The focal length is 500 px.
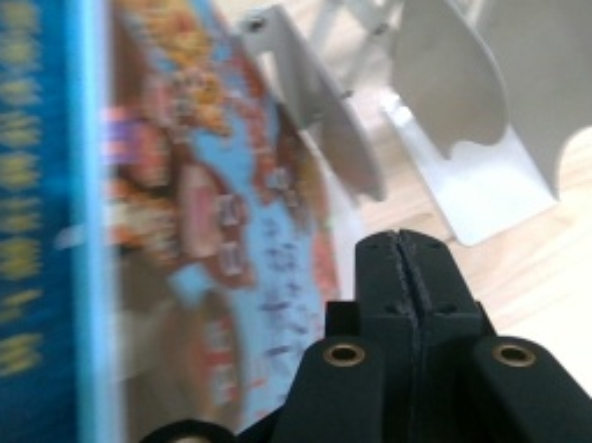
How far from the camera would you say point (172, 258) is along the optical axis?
0.14m

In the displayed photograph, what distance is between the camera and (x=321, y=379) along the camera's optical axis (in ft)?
0.22

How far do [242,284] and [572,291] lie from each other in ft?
0.89

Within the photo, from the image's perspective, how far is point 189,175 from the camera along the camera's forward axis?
164 mm

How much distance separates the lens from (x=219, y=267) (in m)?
0.17

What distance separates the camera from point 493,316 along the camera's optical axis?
347mm

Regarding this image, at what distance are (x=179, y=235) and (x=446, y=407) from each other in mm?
96

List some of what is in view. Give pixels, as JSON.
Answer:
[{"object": "white folding book rack", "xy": [509, 89]}]

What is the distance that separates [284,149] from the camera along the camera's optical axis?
289 mm

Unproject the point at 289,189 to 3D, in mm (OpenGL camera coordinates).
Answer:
(-3, 18, -282)

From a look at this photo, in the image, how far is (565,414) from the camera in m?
0.06

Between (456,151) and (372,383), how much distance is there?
0.35 m

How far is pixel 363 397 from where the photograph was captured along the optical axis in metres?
0.06

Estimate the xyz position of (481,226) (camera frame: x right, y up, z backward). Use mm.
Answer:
(140, -3, -365)

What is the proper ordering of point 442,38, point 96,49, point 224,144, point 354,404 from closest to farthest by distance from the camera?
point 354,404 → point 96,49 → point 224,144 → point 442,38

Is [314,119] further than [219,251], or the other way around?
[314,119]

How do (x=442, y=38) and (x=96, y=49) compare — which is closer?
(x=96, y=49)

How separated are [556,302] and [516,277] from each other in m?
0.03
